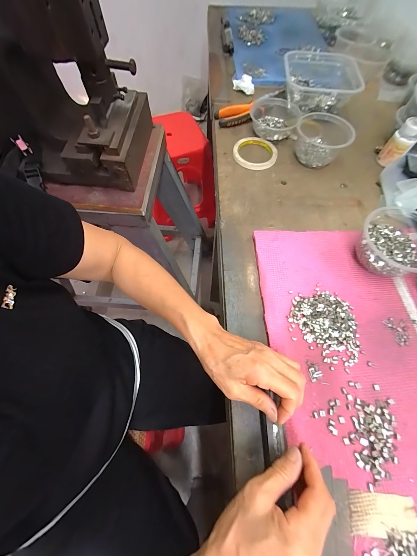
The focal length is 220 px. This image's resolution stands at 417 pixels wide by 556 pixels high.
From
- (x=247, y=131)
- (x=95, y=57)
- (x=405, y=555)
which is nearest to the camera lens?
(x=405, y=555)

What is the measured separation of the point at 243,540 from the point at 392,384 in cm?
25.9

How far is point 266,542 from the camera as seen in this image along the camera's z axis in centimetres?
17.6

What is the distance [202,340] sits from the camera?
27.0 centimetres

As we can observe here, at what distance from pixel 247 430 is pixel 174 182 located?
2.316 ft

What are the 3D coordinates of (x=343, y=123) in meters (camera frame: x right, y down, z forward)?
(0.287, -0.329, 0.470)

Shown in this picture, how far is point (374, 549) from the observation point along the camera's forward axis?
0.755 ft

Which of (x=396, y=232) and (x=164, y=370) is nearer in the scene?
(x=396, y=232)

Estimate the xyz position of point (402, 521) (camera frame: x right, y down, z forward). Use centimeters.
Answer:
(21.1, 26.5, 24.0)

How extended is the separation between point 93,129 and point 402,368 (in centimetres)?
63.2

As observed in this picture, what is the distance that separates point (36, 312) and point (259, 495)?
272 mm

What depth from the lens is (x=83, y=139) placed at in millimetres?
413

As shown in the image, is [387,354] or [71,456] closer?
[71,456]

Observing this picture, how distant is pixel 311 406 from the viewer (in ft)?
0.937

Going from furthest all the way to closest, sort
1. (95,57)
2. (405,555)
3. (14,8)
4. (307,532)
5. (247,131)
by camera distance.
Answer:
(247,131) → (95,57) → (14,8) → (405,555) → (307,532)

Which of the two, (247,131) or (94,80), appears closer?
(94,80)

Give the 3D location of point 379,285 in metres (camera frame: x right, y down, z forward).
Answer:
(0.278, 0.013, 0.360)

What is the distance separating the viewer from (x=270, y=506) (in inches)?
7.71

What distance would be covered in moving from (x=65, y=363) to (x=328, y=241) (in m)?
0.433

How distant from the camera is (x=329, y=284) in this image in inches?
14.18

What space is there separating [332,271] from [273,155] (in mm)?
288

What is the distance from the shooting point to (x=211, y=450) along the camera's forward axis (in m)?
0.832

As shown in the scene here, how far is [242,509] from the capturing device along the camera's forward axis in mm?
196
